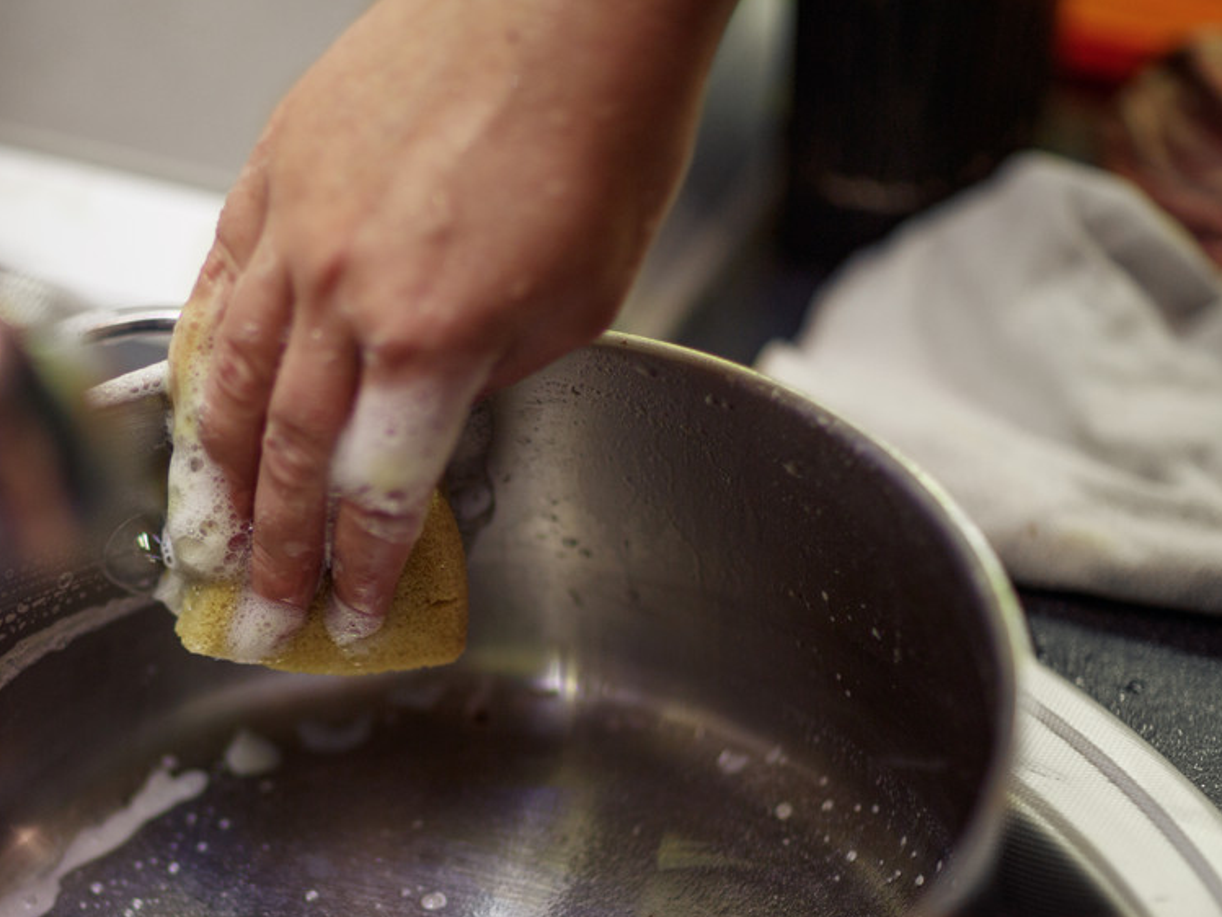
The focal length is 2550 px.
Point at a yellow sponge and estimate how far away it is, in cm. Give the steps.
Pixel: (389, 646)
Endpoints: (178, 640), (469, 596)
Size in pixels = sqrt((469 - 178)^2 + (640 - 596)^2) = 294 px
Actual size: about 6.7 cm
Distance = focal length * actual size / size in pixels = 2550 * 6.7 / 294 = 58.1 cm
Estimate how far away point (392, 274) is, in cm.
47.8
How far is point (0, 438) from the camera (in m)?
0.457
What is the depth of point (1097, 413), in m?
0.688
